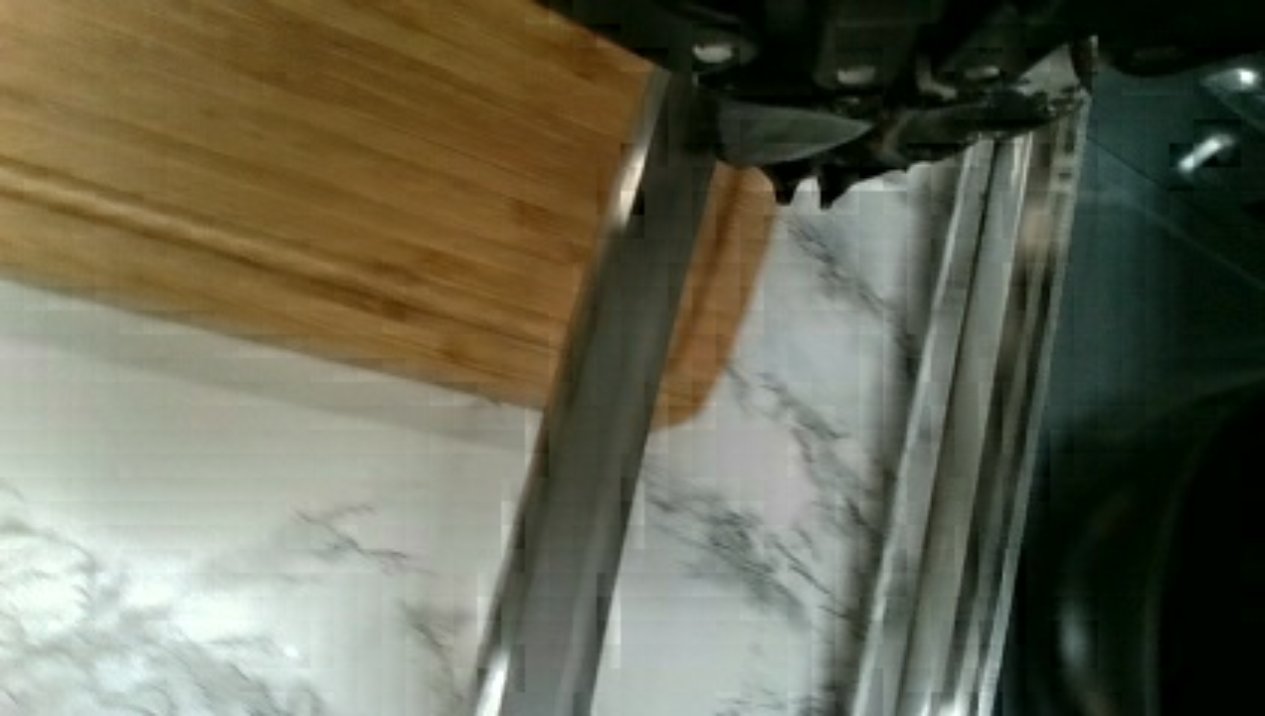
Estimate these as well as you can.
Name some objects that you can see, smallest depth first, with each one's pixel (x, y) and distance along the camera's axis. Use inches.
black pan: [1144, 595]; 9.7 in
wooden cutting board: [419, 189]; 9.8 in
black stove: [1165, 281]; 14.0 in

